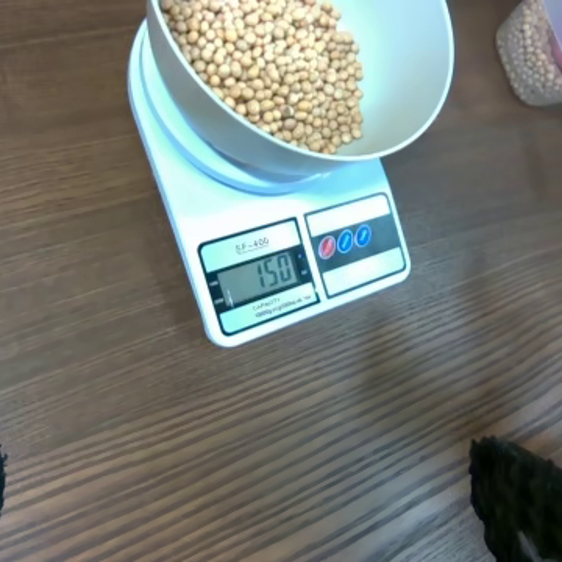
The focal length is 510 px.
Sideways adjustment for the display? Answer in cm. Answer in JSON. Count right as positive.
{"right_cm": 1}
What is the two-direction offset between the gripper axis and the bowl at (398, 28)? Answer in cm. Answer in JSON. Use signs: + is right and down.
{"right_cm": 9, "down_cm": -8}
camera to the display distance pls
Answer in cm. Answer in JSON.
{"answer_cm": 30}
